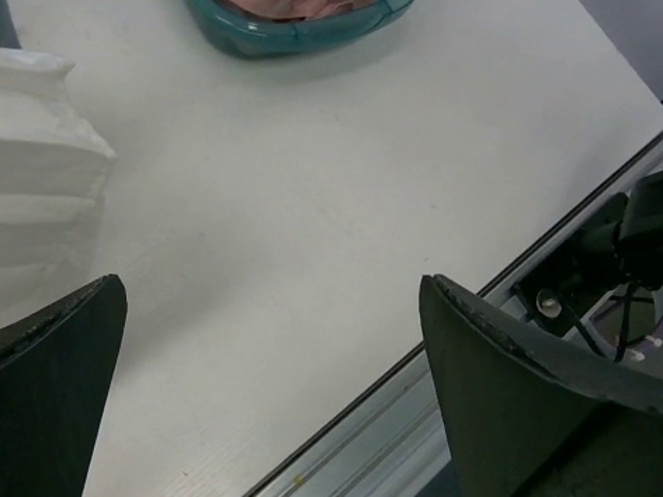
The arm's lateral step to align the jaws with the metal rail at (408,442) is 4.2 inches right.
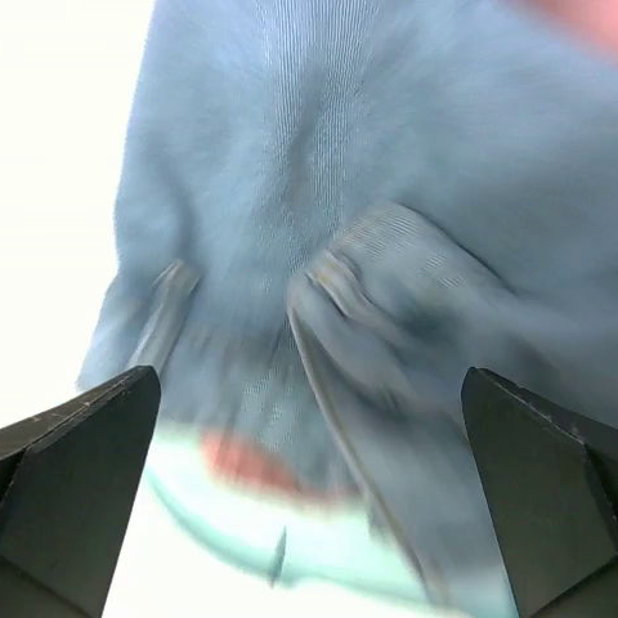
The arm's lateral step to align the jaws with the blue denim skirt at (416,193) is 1.6 inches right.
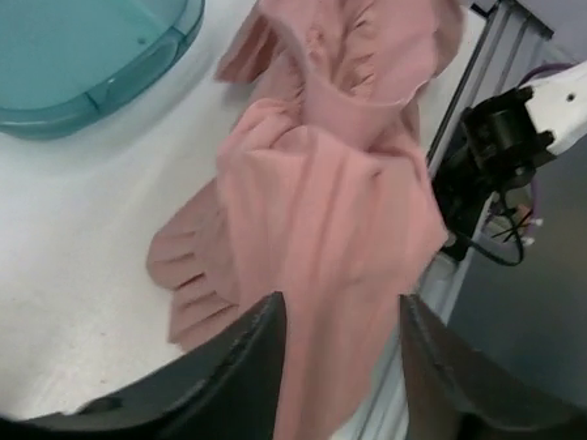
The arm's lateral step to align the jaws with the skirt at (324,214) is 0.6 inches left.
